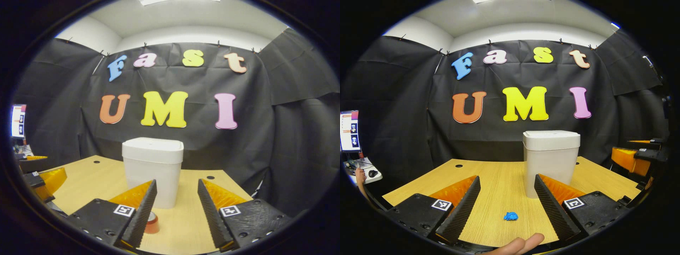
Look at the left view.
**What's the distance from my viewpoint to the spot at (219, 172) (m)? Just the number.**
0.726

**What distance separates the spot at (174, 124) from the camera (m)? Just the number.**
0.829

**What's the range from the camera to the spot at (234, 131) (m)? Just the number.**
0.732

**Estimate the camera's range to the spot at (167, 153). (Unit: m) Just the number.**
0.315

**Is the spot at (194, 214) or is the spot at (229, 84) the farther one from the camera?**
spot at (229, 84)

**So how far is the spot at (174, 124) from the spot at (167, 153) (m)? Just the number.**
0.528

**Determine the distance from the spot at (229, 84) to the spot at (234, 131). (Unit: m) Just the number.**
0.413

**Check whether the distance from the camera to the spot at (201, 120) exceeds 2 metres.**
nope

